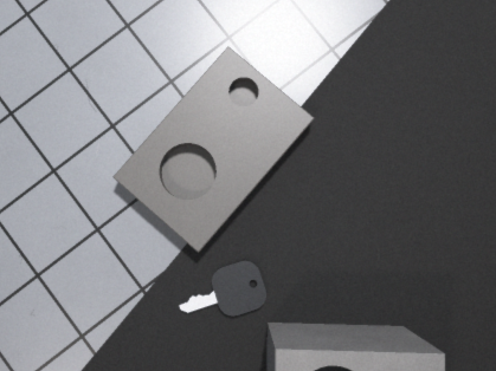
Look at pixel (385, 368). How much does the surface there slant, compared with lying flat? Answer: 0 deg
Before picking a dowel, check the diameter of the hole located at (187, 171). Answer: 2.8 cm
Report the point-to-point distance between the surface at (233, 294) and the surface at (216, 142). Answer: 7.7 cm
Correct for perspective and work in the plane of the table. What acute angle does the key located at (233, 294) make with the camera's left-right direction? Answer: 18 deg
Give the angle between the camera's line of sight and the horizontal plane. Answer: 87 deg
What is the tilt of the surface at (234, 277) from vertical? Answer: 90 deg
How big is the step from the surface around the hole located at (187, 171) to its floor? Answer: 0.9 cm
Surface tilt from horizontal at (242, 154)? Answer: 0 deg
